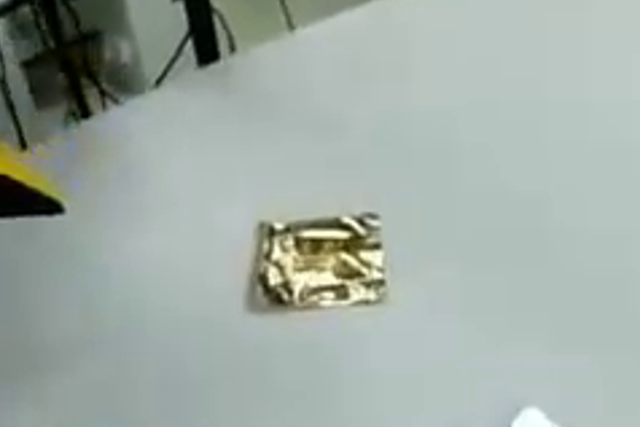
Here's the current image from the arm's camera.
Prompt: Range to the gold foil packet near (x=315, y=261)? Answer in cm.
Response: 27.9 cm

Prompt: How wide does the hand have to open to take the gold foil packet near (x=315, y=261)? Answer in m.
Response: 0.062 m

